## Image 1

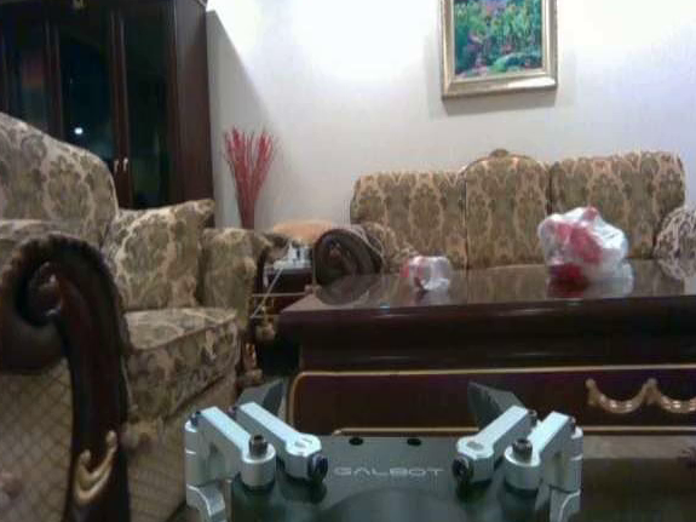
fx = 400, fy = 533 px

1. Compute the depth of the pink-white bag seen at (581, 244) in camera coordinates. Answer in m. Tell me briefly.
I'd estimate 0.93 metres.
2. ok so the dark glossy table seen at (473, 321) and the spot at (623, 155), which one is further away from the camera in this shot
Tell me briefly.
The spot at (623, 155) sits farther back.
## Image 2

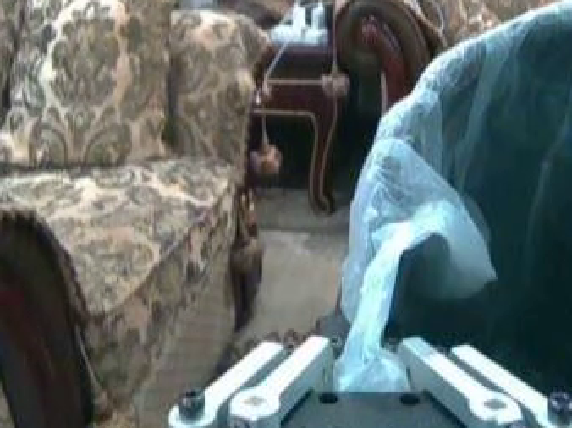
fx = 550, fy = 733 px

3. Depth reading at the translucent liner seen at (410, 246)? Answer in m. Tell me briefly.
0.17 metres, roughly.
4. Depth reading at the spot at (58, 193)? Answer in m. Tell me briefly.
Roughly 1.22 metres.
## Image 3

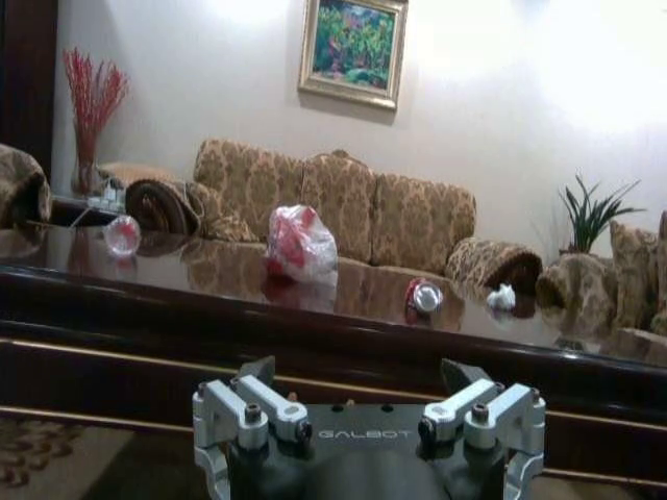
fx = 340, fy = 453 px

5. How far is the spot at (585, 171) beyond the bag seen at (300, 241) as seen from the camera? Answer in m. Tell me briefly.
Roughly 2.07 metres.
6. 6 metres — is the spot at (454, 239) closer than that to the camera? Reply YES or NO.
YES
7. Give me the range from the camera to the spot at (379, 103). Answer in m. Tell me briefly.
Around 2.72 metres.
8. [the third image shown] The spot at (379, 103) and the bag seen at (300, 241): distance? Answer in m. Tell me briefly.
Roughly 2.14 metres.
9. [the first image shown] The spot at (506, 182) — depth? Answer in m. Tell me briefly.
Looks like 2.51 metres.
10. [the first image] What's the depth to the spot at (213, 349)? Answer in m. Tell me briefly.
It's about 1.25 metres away.
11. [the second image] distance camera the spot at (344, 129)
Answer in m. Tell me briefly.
Roughly 2.01 metres.
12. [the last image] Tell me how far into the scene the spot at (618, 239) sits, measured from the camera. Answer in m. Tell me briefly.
It's about 1.57 metres away.
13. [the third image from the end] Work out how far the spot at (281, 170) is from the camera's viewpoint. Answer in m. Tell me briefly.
The spot at (281, 170) sits about 3.06 metres away.
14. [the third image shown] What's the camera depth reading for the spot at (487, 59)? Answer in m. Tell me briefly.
2.77 metres or so.
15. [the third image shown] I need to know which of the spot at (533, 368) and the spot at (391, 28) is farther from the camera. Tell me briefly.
The spot at (391, 28) is deeper.
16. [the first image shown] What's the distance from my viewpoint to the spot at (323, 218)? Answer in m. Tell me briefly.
Roughly 3.01 metres.
